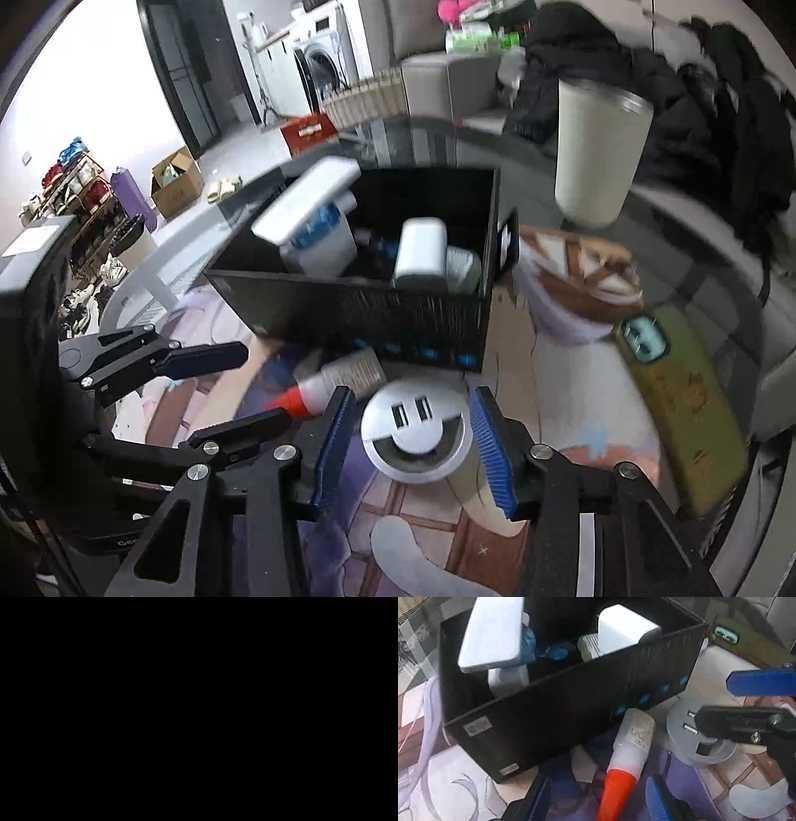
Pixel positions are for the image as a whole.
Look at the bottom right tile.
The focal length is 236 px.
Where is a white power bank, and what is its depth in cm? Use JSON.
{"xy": [493, 629], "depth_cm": 13.5}
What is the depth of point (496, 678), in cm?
14.7
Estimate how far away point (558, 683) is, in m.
0.113
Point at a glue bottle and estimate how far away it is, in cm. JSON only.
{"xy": [624, 767], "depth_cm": 14.1}
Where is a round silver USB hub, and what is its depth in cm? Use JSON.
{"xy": [681, 738], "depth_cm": 15.5}
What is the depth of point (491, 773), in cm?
13.8
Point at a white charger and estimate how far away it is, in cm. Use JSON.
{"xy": [627, 629], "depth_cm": 15.6}
